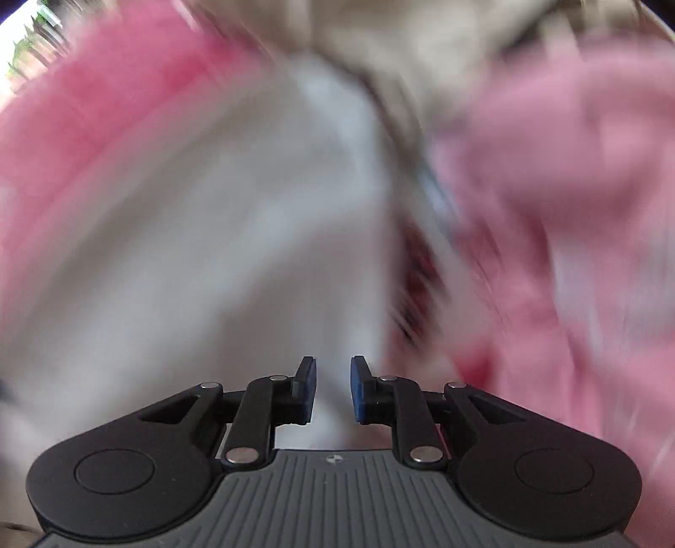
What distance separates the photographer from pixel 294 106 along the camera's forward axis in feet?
0.79

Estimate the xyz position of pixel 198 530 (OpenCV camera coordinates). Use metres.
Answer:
(-0.021, 0.037, 0.034)

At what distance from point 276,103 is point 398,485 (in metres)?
0.28

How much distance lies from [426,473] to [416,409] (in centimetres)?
2.6

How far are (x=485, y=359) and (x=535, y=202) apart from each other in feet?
0.35

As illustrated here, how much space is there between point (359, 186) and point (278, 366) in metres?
0.14

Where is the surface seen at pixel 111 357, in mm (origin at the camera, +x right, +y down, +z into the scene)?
(-132, 40, 150)

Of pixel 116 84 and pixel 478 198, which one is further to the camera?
pixel 116 84

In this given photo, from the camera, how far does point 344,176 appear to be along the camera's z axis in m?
0.23

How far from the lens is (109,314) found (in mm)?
160

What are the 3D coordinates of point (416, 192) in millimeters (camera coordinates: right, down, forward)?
(67, -80, 246)

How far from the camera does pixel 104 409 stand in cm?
13.8

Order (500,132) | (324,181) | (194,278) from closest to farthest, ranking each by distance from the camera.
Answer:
(500,132) < (194,278) < (324,181)

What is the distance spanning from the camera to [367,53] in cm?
23.4

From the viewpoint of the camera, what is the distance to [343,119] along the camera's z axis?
243 mm

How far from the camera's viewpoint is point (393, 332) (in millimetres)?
197

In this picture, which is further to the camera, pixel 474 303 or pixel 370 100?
pixel 370 100

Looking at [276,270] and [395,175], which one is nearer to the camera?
[276,270]

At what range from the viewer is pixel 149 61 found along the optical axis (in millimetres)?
278

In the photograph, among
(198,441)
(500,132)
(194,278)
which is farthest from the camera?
(194,278)

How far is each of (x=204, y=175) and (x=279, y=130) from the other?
0.07 meters

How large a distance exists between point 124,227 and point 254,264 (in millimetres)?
101

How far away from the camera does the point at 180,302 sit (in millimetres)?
175
